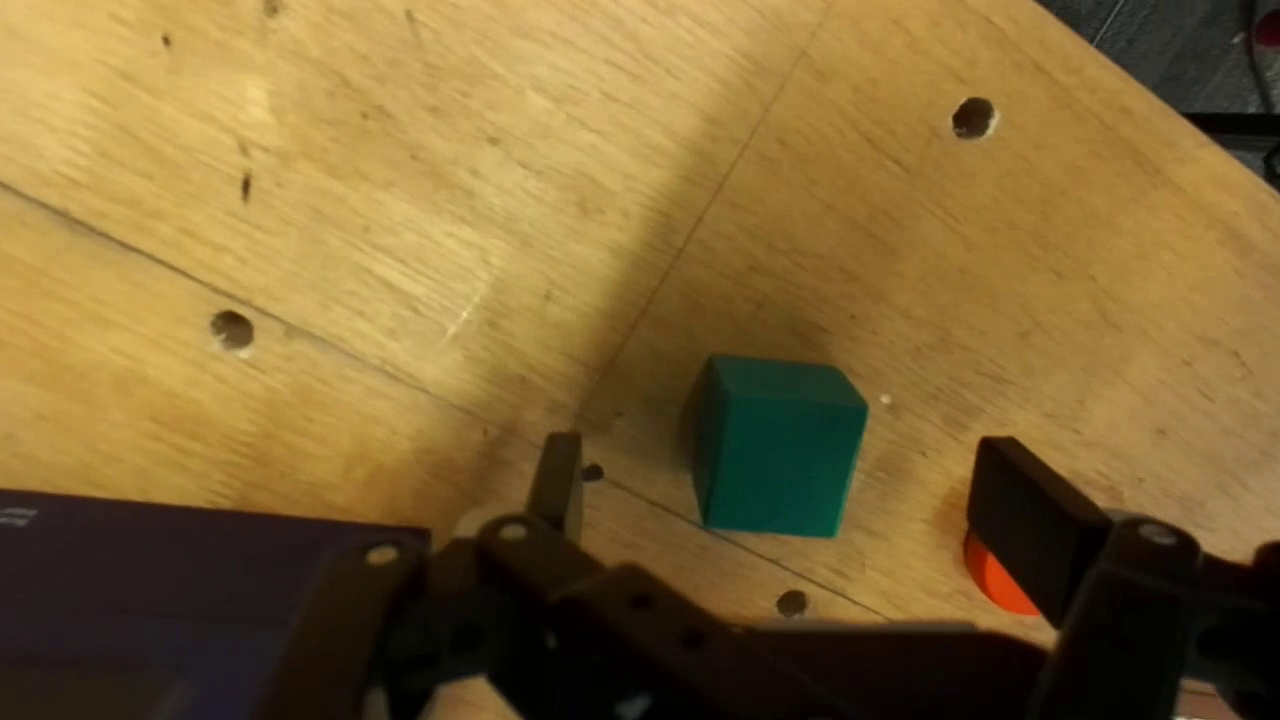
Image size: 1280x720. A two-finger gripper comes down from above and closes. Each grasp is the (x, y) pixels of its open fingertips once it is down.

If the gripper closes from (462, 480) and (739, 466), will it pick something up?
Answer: No

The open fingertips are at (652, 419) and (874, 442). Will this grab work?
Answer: Yes

